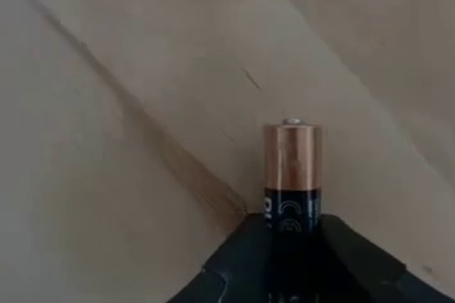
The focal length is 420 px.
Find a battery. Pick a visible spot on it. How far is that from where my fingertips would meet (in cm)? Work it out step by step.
Where the fingertips would meet: at (290, 229), depth ≈ 10.9 cm
Battery: at (293, 136), depth ≈ 9.5 cm
Ahead = object depth - fingertip depth = 9.5 - 10.9 = -1.4 cm
Right of the fingertips ≈ -0.1 cm
Down from the fingertips ≈ -2.4 cm
Total distance = √(ahead² + right² + down²) = √((-1.4)² + (-0.1)² + (-2.4)²) = 2.8 cm
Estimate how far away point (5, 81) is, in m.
0.11
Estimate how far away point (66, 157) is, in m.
0.11
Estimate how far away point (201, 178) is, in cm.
11.2
